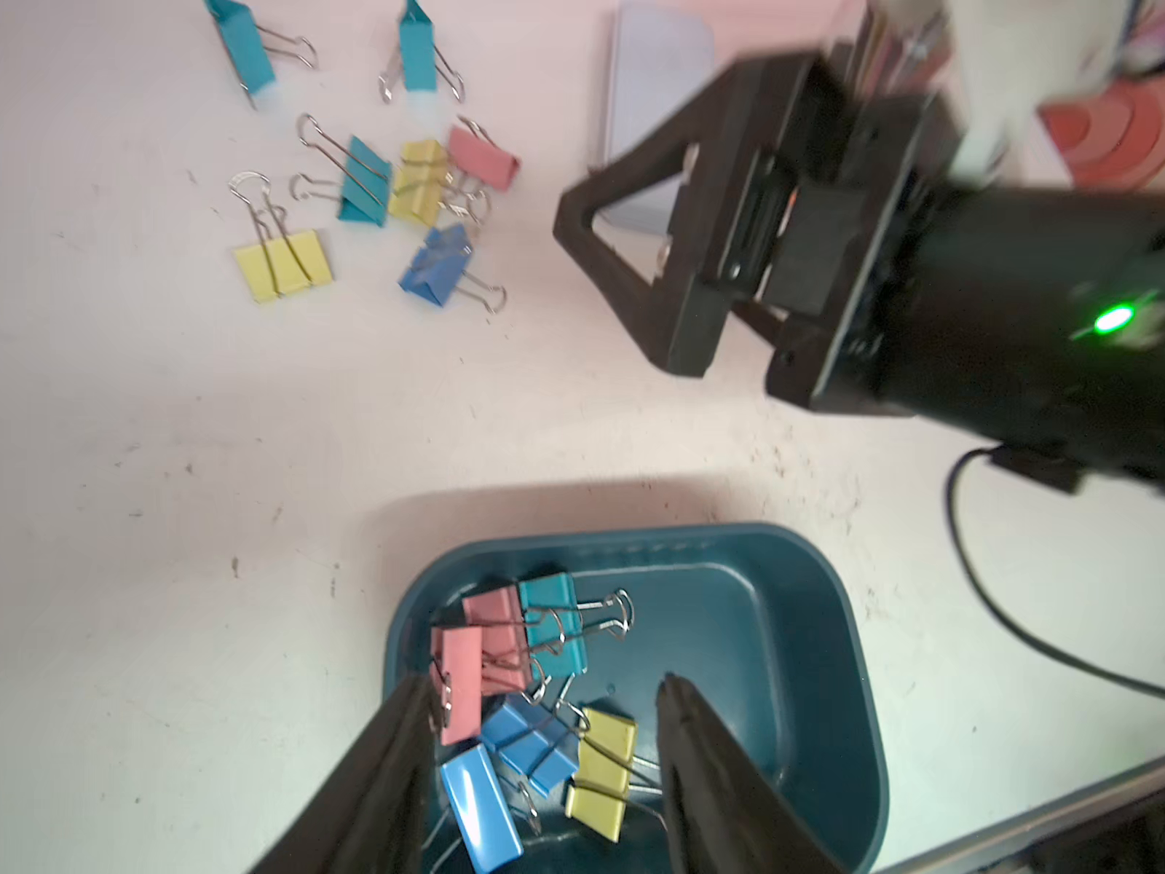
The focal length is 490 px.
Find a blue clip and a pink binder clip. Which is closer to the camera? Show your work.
Blue clip: pixel (469, 775), depth ≈ 24.1 cm
Pink binder clip: pixel (478, 156), depth ≈ 36.8 cm
Compare the depths: 24.1 < 36.8
Answer: blue clip
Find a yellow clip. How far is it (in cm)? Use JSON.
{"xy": [303, 241], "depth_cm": 32.1}
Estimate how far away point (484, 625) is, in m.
0.273
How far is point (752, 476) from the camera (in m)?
0.347
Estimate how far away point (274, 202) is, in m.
0.351
